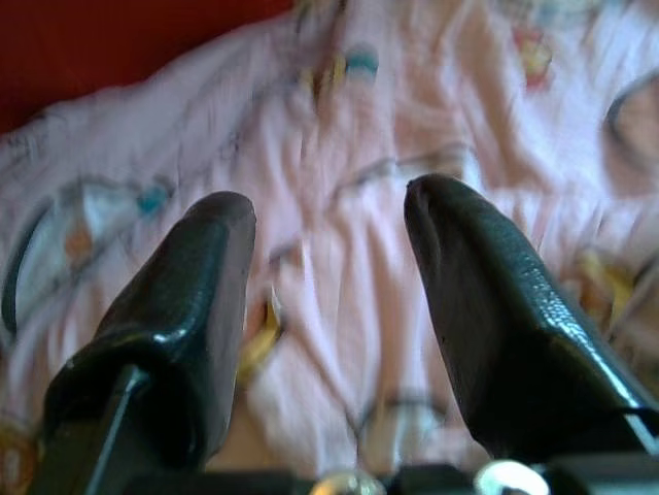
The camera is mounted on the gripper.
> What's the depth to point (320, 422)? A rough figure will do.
about 25 centimeters
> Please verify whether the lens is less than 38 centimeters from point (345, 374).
yes
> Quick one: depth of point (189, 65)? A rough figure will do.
about 49 centimeters
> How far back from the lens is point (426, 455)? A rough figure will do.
about 25 centimeters
